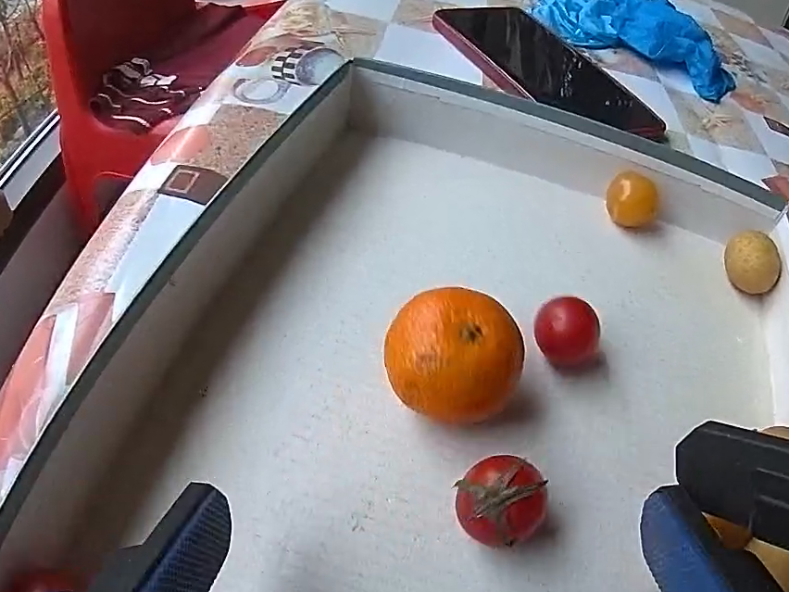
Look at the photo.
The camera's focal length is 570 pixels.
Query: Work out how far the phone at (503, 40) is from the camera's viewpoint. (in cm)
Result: around 32.5 cm
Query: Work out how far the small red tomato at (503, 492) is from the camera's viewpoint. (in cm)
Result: around 13.0 cm
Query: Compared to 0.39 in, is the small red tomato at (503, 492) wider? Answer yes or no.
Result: yes
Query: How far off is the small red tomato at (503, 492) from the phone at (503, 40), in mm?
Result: around 297 mm
